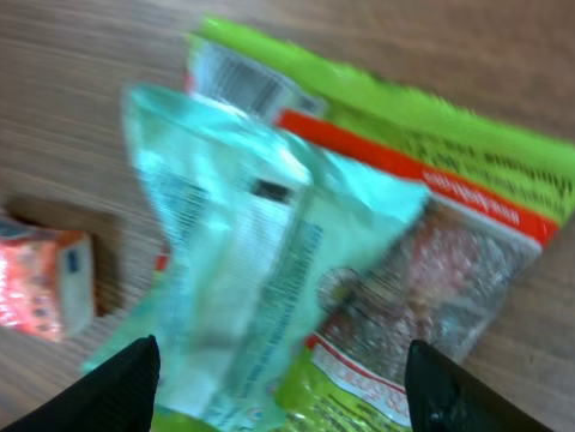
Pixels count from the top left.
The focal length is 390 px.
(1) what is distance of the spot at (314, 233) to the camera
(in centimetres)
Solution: 10.1cm
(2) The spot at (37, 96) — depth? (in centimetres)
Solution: 19.1cm
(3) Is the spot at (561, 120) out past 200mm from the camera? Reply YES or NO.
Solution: NO
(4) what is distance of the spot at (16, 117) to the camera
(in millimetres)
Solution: 198mm
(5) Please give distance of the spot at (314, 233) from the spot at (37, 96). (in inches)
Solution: 6.8in
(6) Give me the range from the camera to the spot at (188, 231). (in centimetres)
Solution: 10.5cm
